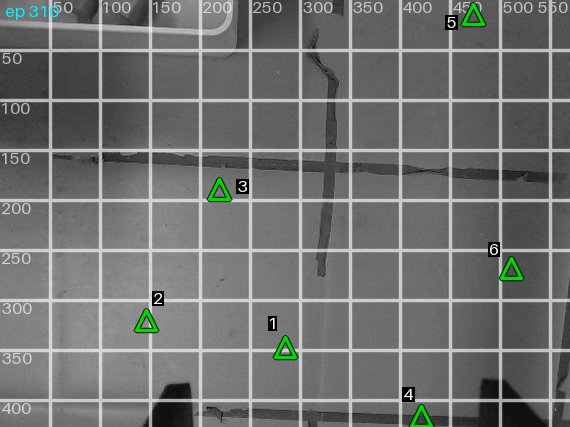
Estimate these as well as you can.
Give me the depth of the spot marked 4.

Estimated at 17.9 in.

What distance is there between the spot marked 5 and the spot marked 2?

Around 16.1 in, point to point.

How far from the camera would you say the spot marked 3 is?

The depth is 17.2 in.

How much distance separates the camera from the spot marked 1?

Approximately 17.7 in.

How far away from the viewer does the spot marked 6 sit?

Close to 17.3 in.

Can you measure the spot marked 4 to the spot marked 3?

Roughly 11.5 in in a straight line.

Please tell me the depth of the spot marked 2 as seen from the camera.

It's about 17.6 in away.

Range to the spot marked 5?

The depth is 16.5 in.

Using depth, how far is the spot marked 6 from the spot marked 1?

Looks like 8.9 in.

